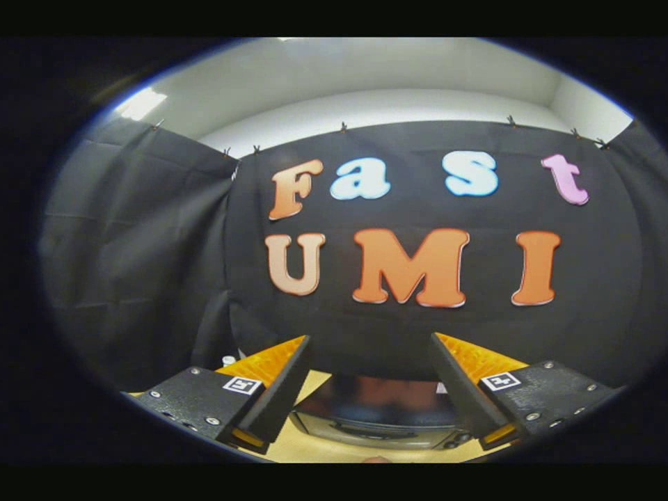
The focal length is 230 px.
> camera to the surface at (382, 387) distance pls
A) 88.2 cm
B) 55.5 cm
B
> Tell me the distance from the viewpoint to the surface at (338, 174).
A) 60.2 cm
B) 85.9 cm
B
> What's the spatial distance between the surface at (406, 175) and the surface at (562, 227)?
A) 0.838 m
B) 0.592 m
B
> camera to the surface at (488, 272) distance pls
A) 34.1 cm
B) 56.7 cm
B
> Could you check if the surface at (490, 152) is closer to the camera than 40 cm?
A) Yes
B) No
B
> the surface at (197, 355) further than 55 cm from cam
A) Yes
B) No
A
